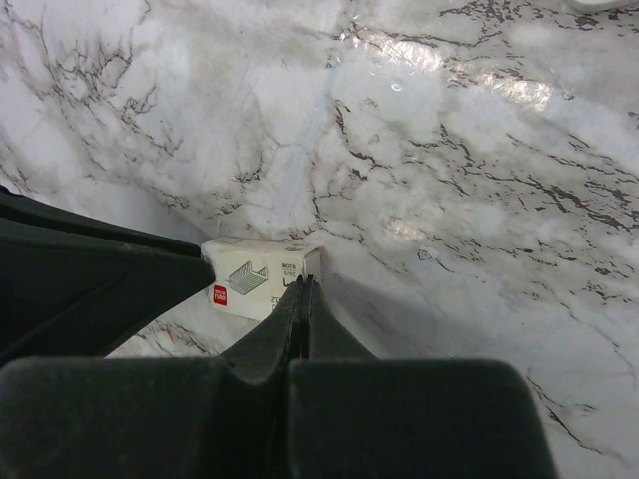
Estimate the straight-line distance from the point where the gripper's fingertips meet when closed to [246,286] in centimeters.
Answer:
3.0

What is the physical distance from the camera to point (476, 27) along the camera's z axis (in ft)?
0.38

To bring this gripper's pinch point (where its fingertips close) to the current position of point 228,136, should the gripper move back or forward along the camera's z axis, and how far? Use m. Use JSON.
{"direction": "forward", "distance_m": 0.026}

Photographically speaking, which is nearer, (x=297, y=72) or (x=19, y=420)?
(x=19, y=420)

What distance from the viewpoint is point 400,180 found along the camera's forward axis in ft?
0.45

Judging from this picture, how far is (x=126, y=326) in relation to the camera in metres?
0.16

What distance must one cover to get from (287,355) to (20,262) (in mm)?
108

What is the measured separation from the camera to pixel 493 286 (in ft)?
0.41

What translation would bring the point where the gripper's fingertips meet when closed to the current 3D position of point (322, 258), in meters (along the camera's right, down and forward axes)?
(0.006, -0.013, 0.010)

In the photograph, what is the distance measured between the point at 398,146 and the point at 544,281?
63 millimetres

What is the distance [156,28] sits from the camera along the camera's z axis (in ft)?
0.62

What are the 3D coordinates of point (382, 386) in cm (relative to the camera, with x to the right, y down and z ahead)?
(0.5, 1.2, 3.3)

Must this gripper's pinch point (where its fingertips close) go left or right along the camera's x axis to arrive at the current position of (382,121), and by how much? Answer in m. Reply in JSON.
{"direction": "right", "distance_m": 0.027}

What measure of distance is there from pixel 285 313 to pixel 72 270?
86 mm

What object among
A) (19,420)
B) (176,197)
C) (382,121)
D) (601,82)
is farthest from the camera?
(176,197)

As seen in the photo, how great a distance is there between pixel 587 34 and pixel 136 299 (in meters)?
0.17

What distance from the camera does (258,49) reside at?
15.8 centimetres

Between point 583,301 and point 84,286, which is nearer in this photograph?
point 583,301

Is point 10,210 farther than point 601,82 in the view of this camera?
Yes

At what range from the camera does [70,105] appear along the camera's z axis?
0.24 metres

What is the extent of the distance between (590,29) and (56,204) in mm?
313

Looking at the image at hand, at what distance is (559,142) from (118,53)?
0.21 meters

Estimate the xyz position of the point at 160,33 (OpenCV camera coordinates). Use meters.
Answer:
(-0.078, -0.100, 0.187)

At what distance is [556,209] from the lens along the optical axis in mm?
112

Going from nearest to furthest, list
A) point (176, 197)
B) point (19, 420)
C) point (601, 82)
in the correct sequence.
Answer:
point (19, 420)
point (601, 82)
point (176, 197)

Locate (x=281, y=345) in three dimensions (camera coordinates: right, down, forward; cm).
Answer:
(-0.9, 2.3, 8.7)

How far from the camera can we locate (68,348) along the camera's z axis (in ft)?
0.49
